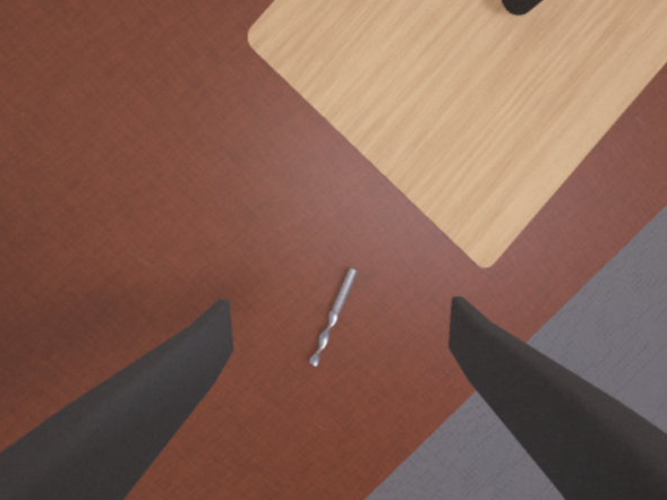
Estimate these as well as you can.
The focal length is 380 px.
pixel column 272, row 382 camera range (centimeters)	27.1
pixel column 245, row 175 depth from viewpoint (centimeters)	25.5
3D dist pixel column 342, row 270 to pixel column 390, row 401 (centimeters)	10.8
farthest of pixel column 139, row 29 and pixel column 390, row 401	pixel column 390, row 401
